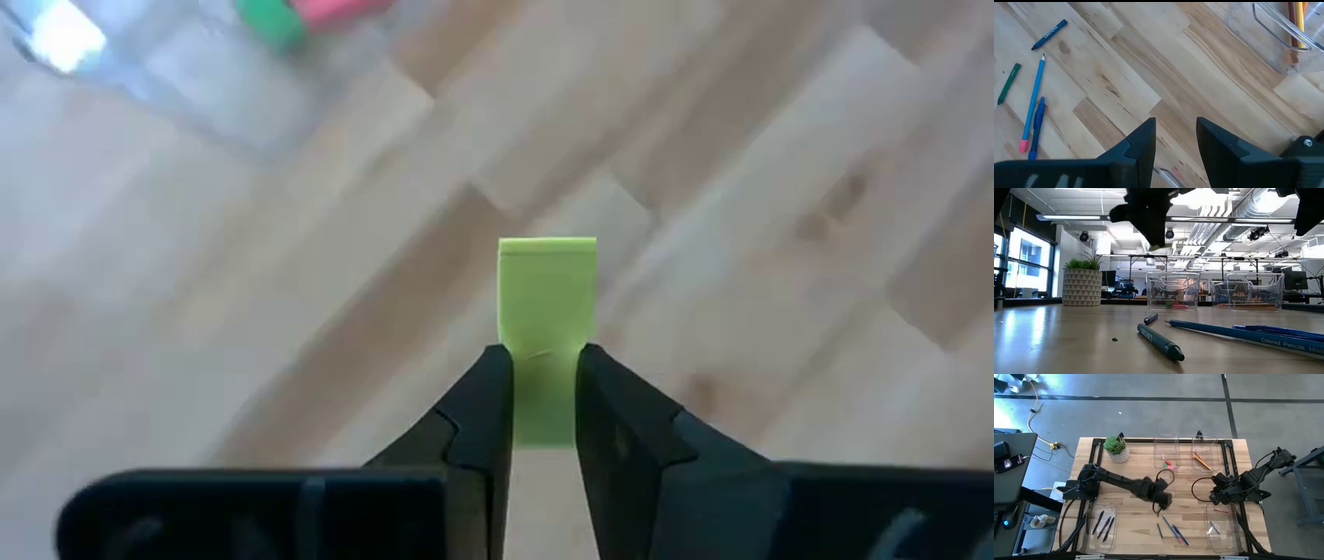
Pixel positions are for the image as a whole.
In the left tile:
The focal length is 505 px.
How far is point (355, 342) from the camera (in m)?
0.246
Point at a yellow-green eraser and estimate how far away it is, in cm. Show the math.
Pixel: (547, 295)
Edges: (546, 237), (546, 445)
Size in the image = 445 - 237 = 208 px
Physical size ≈ 4.4 cm
Depth = focal length × physical size / size in the image = 505 × 4.4 / 208 = 10.7 cm
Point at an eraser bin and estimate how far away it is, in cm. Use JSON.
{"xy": [189, 79], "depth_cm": 27.1}
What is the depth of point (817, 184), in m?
0.241
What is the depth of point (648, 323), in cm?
23.8
